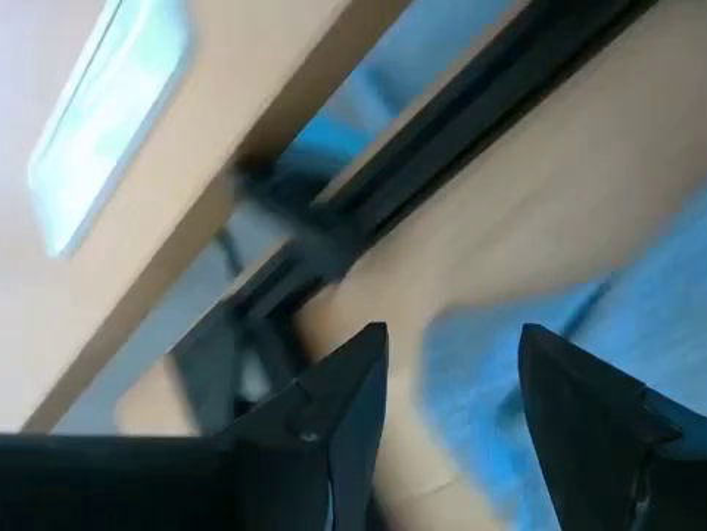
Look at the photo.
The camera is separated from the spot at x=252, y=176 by 21.4 cm.
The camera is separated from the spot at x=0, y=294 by 39.5 cm.
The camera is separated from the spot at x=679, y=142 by 13.5 cm.
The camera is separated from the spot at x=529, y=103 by 16.2 cm.
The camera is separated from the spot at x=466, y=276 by 17.8 cm.
